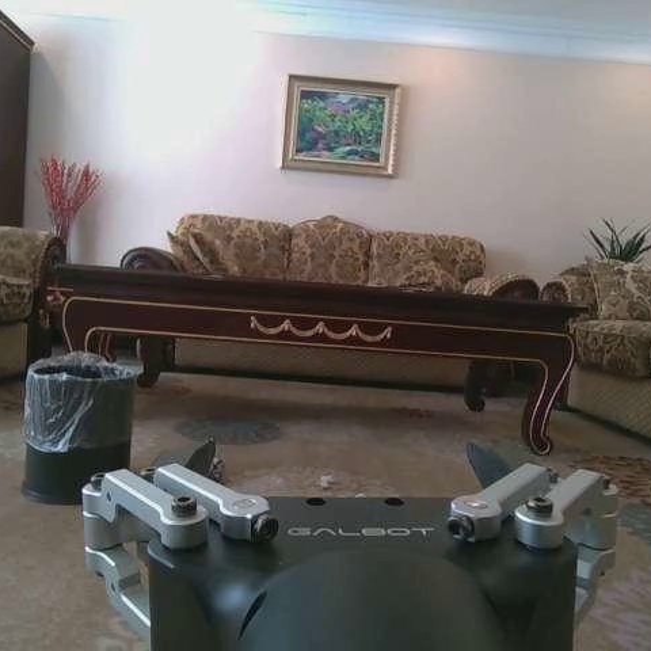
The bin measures 22.0 centimetres across.
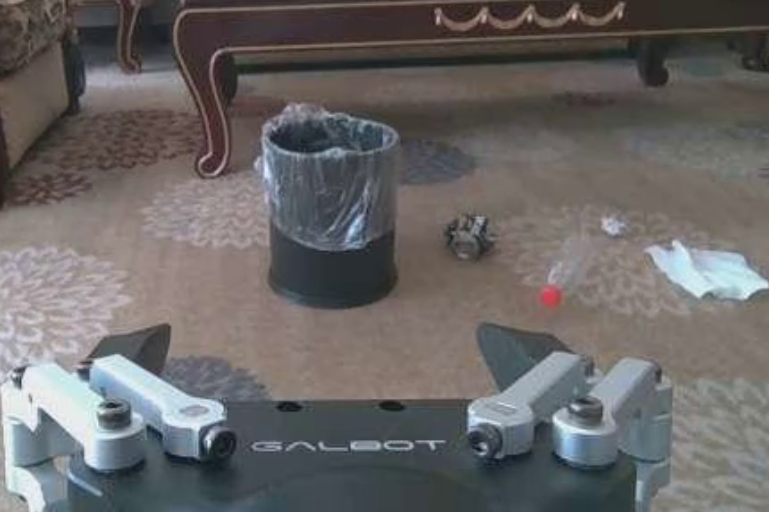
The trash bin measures 20.5 centimetres across.
